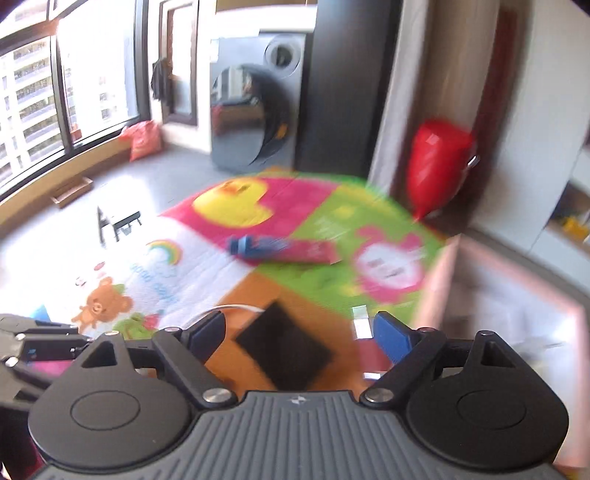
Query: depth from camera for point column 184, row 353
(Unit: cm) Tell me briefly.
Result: Looks like 7.4 cm.
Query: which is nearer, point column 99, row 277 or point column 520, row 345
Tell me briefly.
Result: Point column 520, row 345 sits closer.
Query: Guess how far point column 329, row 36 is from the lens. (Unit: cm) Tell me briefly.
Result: I'd say 92.1 cm.
